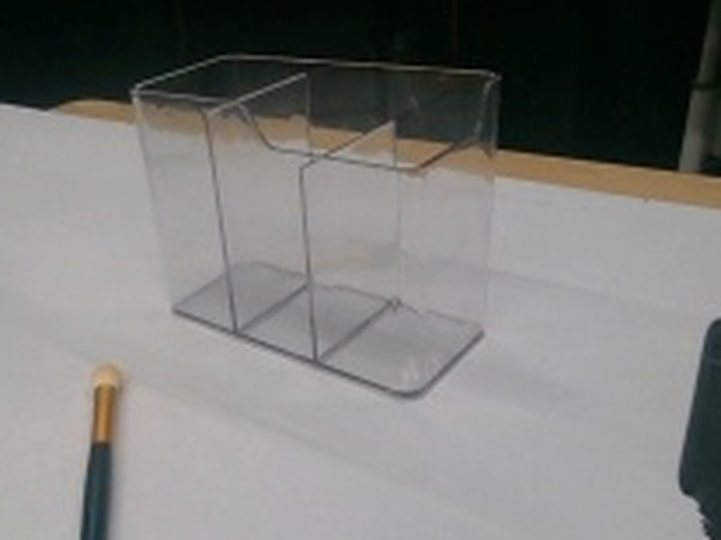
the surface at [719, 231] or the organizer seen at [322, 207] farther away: the surface at [719, 231]
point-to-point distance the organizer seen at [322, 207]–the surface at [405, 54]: 188.2 centimetres
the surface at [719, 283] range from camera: 34.5 centimetres
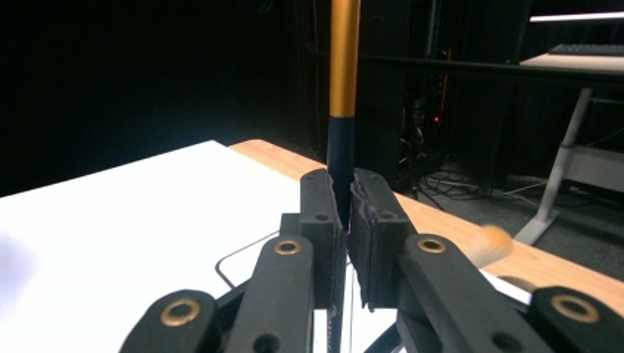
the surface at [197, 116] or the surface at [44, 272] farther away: the surface at [197, 116]
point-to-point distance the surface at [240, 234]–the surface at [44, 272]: 18.6 centimetres
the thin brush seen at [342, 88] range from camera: 7.8 centimetres
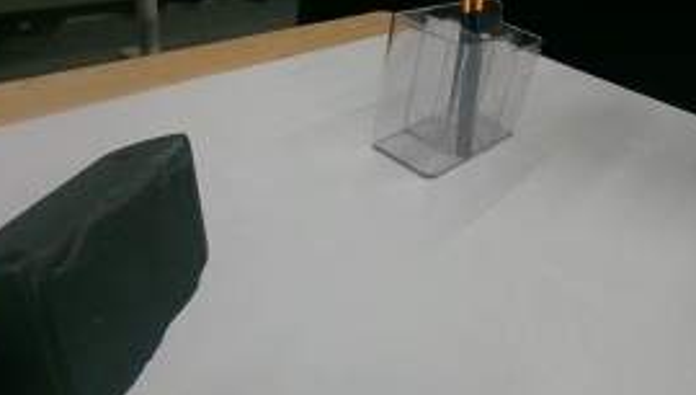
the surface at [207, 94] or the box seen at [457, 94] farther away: the surface at [207, 94]
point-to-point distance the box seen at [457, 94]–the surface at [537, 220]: 10.2 centimetres
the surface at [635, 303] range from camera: 31.1 centimetres
